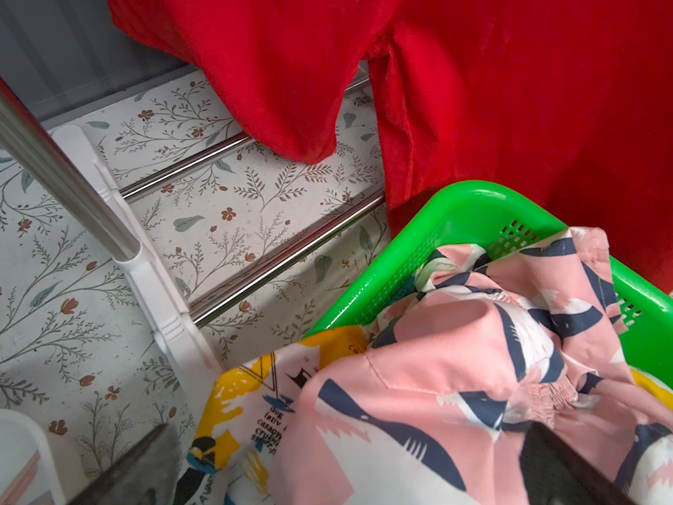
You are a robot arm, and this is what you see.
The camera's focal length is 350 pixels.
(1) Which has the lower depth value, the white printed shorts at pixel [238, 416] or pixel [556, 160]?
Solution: white printed shorts at pixel [238, 416]
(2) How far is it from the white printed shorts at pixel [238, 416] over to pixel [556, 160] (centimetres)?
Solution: 33.4
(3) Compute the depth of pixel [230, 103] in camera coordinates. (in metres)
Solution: 0.345
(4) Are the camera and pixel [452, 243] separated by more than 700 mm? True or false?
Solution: False.
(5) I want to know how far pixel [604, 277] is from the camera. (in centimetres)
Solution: 28.4
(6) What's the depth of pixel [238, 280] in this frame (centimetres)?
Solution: 36.2
